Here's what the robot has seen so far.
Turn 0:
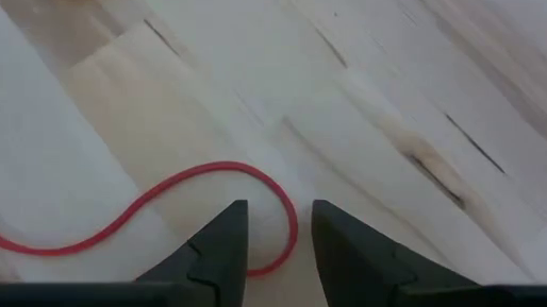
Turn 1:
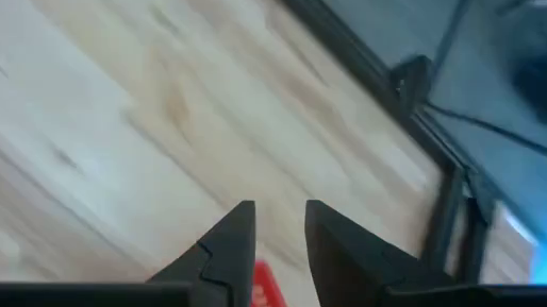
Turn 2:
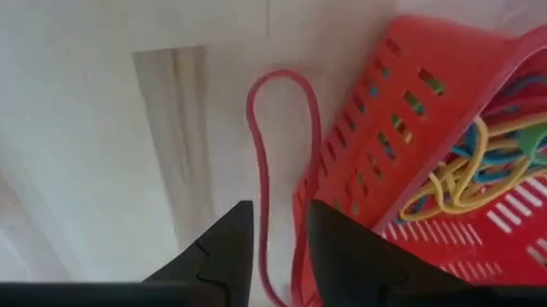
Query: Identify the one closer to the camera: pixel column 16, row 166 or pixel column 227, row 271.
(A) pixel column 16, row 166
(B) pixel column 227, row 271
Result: B
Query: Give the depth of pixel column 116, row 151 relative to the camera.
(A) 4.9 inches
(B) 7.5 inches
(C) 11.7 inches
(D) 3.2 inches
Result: A
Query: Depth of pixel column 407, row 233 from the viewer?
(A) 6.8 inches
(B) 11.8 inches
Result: A
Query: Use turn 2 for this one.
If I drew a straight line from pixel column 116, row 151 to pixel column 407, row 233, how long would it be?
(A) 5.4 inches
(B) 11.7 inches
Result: A
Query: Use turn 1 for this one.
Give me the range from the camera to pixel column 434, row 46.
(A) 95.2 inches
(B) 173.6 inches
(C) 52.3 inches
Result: A
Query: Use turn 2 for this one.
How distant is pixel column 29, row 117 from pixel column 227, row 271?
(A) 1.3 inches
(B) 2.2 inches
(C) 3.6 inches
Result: C
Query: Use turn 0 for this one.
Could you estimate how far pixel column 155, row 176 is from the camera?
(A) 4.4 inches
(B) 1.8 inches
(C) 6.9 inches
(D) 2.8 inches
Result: A
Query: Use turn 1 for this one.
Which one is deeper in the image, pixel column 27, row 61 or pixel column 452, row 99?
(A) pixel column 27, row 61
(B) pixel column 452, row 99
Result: B
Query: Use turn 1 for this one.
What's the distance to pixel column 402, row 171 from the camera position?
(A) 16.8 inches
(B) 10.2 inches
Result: A
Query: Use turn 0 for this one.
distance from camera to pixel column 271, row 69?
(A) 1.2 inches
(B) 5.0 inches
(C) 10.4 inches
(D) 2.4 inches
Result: B
